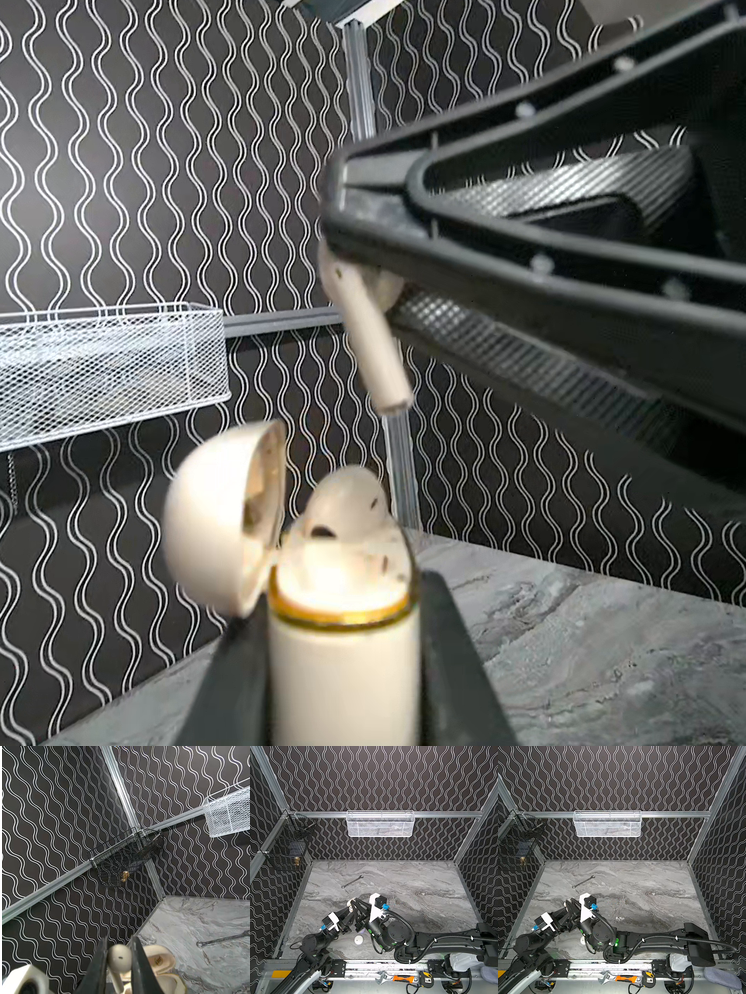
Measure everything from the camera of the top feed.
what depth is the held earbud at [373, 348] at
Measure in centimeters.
Somewhere near 8.0cm.

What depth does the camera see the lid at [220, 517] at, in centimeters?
I'd say 7.7cm.

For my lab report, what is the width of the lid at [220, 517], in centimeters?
About 1.9cm.

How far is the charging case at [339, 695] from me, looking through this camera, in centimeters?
6.5cm from the camera.

